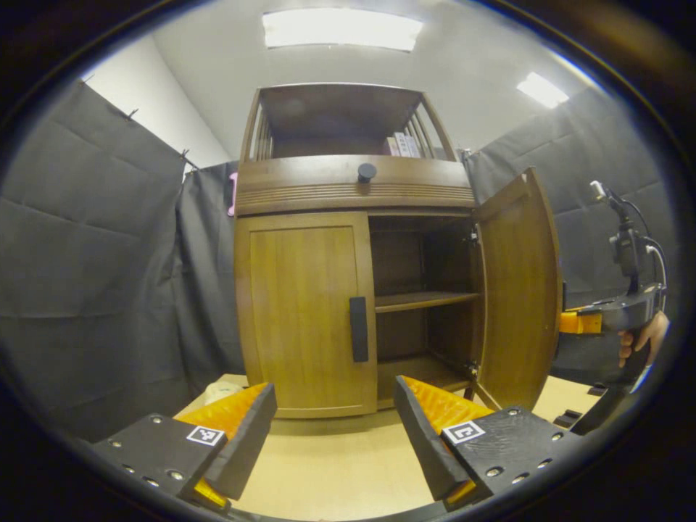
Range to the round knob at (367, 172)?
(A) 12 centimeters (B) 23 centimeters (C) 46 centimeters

(C)

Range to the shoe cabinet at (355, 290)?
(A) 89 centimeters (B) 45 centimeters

(B)

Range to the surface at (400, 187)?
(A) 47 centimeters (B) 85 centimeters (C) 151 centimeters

(A)

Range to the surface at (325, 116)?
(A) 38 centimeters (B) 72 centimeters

(B)

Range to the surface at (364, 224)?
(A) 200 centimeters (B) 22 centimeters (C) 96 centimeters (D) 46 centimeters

(D)

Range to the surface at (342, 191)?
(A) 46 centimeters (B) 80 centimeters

(A)

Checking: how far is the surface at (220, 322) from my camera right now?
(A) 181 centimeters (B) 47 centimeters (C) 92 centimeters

(C)

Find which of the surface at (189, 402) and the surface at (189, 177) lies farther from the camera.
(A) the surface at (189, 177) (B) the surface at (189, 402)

(A)

